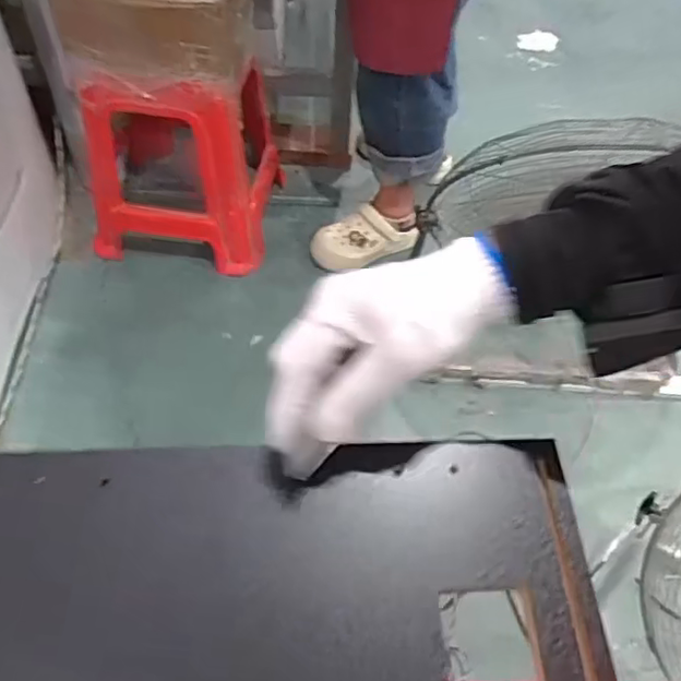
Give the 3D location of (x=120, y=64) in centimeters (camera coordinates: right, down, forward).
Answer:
(-36.1, -45.2, 110.0)

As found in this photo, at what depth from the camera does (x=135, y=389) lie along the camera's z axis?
1.241m

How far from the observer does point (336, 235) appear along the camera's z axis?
1473 mm

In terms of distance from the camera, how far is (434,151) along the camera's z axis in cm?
129.3

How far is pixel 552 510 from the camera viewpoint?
14.53 inches

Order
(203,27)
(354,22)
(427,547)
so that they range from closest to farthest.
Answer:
(427,547), (203,27), (354,22)

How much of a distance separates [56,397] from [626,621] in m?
1.013

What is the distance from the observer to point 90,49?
1.092m

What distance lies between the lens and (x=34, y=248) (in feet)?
4.395

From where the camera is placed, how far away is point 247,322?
1.373 meters

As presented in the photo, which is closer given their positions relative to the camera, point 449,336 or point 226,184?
point 449,336

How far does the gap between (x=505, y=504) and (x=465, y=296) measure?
11.8cm

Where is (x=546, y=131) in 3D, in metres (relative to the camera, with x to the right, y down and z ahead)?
(0.304, -0.309, 0.974)

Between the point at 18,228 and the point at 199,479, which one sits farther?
the point at 18,228

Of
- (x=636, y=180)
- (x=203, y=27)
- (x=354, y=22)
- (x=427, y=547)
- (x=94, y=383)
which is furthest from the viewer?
(x=354, y=22)

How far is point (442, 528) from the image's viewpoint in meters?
0.368

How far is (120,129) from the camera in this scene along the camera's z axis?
1565 millimetres

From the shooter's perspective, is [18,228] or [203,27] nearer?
[203,27]

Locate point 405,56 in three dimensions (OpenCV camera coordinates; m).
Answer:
(0.154, -0.675, 1.570)

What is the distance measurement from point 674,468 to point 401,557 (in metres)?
0.976

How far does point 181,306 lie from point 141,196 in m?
0.339

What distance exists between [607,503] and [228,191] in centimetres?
91.3

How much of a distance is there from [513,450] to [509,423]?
3.048 ft
